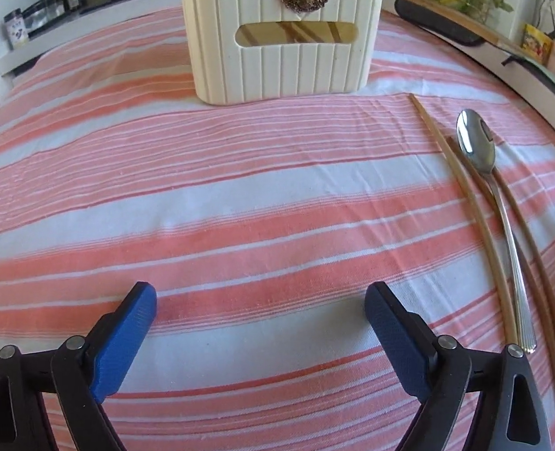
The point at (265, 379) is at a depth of 9.5 centimetres.
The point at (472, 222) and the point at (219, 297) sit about 15.6 centimetres from each other.
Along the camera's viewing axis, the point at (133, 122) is 18.2 centimetres out.
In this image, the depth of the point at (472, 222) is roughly 14.2 centimetres.
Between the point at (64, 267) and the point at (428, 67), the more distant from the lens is the point at (428, 67).
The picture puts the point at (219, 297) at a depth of 11.4 centimetres.
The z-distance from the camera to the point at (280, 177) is 15.4 centimetres.
